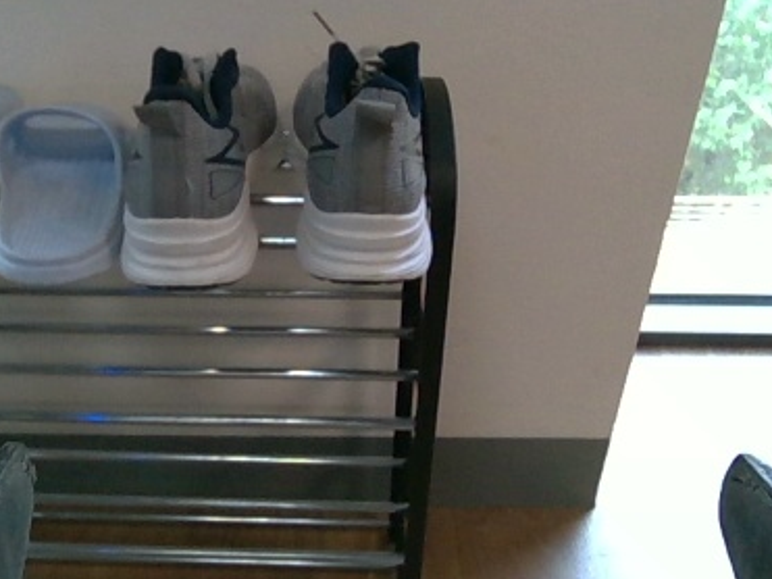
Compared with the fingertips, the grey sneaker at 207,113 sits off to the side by three inches to the left.
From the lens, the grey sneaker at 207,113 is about nineteen inches away.
